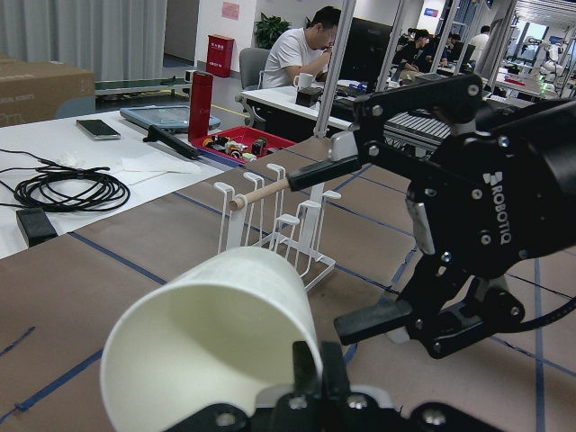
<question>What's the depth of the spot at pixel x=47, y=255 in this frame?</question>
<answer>The spot at pixel x=47, y=255 sits 61.5 cm from the camera.</answer>
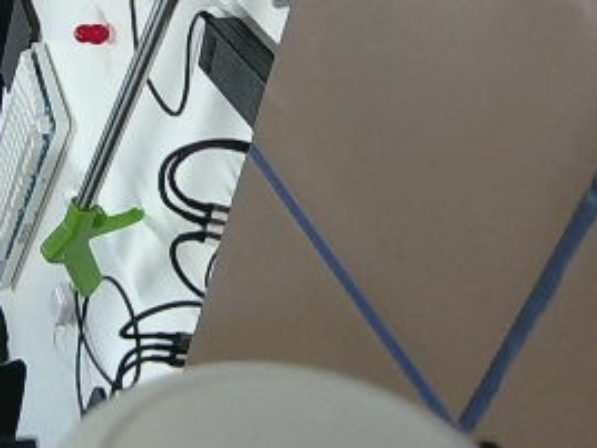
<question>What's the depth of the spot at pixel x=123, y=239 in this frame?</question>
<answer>The spot at pixel x=123, y=239 sits 112.2 cm from the camera.</answer>
